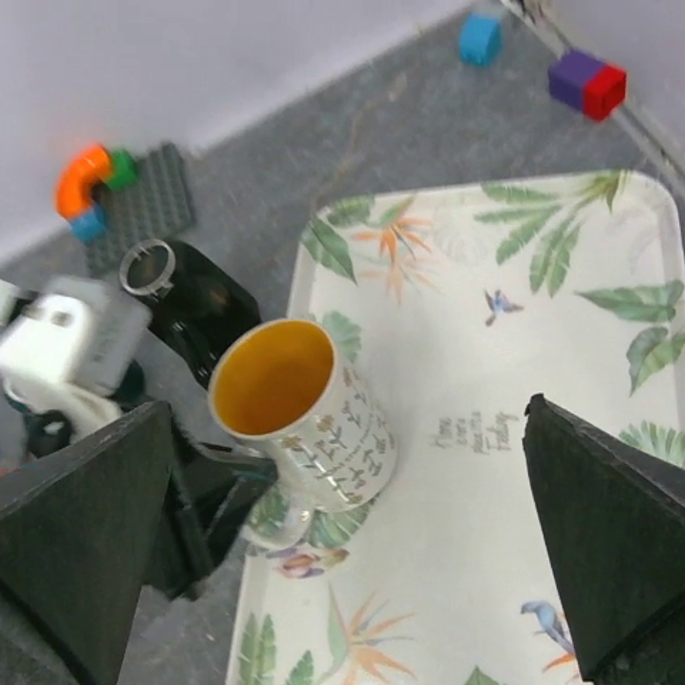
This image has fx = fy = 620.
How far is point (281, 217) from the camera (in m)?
0.603
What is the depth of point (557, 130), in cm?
54.2
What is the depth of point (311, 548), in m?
0.452
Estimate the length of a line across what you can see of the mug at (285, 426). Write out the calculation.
True size ≈ 13.8 cm
Edges: (237, 341), (335, 512)
Size in the image = √((335 − 237)² + (512 − 341)²) = 197 px
